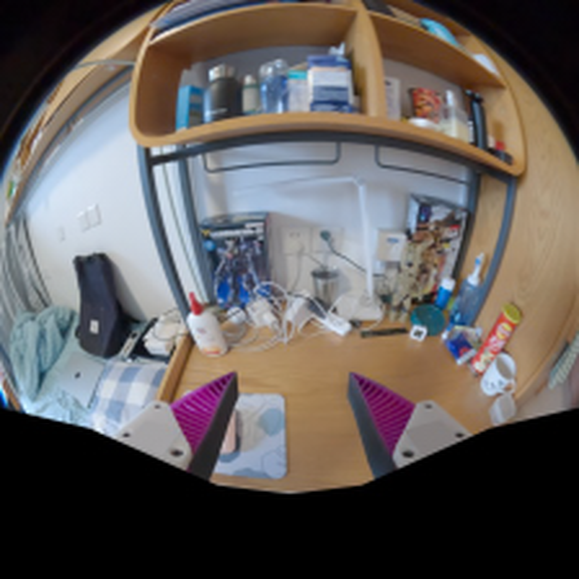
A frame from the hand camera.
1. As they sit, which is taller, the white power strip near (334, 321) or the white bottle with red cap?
the white bottle with red cap
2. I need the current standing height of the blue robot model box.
12.2 inches
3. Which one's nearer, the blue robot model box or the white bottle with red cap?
the white bottle with red cap
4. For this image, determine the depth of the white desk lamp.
27.3 inches
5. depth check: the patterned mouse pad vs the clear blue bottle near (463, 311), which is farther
the clear blue bottle
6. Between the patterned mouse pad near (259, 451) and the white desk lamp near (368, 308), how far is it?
20.6 inches
